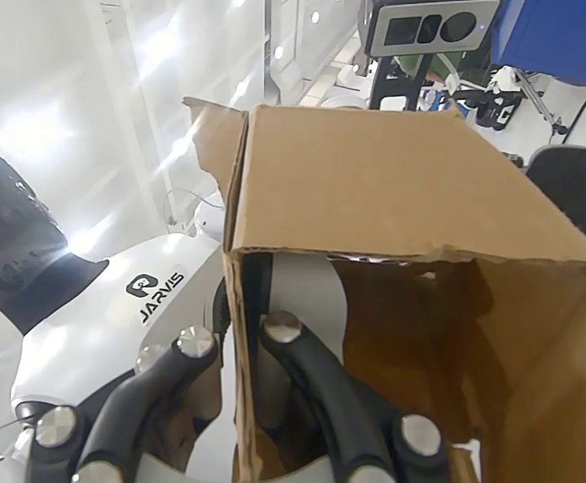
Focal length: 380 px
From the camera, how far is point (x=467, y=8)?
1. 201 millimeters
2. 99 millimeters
1

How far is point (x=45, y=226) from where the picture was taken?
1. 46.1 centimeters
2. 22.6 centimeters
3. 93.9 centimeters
1

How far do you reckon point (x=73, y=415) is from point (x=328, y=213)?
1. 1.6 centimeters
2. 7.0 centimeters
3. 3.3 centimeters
2

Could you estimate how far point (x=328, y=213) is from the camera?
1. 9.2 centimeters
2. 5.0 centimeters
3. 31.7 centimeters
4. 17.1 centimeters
1

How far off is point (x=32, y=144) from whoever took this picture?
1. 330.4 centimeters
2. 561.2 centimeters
1

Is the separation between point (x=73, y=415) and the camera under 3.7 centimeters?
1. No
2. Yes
1

